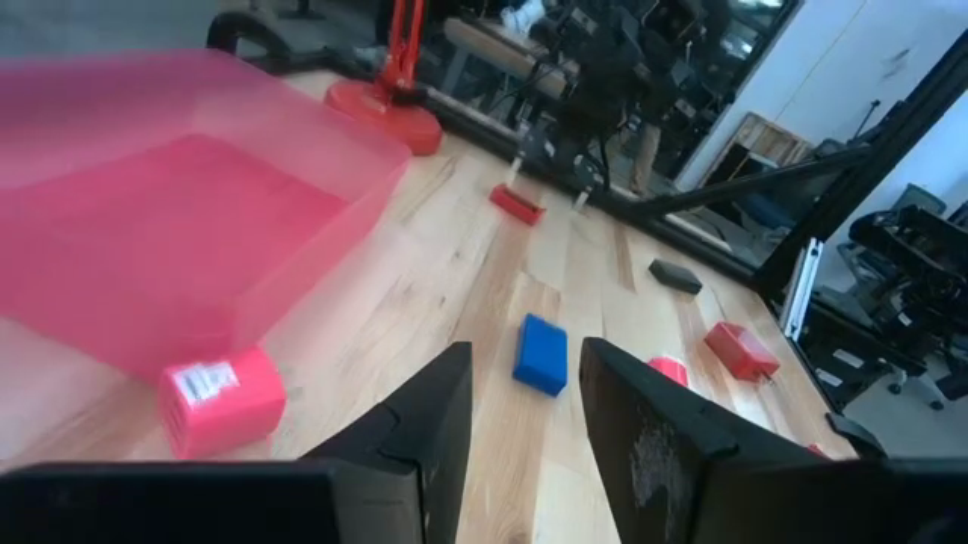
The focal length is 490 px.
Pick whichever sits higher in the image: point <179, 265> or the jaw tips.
point <179, 265>

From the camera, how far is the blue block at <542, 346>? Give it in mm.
356 millimeters

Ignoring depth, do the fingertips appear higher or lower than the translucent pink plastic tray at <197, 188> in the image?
lower

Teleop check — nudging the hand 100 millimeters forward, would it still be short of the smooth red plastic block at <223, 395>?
no

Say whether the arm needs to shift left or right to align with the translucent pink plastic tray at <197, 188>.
left

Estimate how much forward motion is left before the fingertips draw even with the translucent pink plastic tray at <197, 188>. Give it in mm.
257 millimeters

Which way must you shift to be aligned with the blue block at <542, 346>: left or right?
right

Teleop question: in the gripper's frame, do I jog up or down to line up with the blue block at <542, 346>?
down

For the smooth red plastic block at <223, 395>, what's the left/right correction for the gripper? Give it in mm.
117 millimeters to the left

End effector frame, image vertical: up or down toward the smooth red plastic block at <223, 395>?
down

